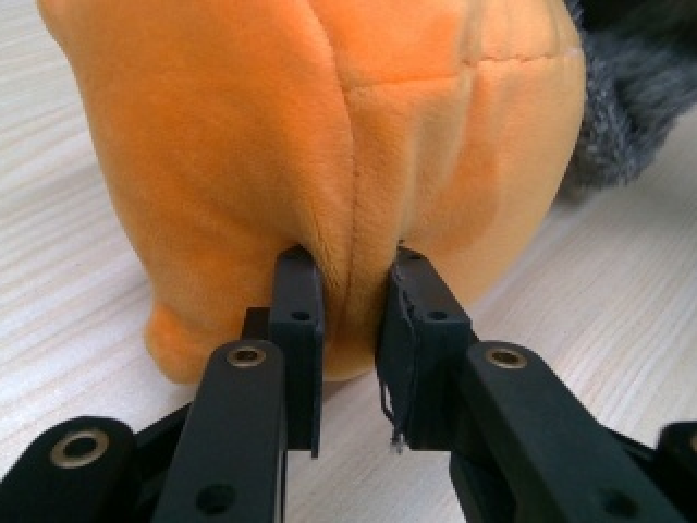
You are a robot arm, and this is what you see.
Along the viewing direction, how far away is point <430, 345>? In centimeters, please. approximately 7.7 centimeters
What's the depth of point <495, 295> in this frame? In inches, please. approximately 7.1 inches
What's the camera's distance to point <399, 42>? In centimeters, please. approximately 9.4 centimeters
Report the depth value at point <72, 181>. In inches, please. approximately 6.9 inches
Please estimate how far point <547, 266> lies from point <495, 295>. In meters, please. approximately 0.030 meters
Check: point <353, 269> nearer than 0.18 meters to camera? yes
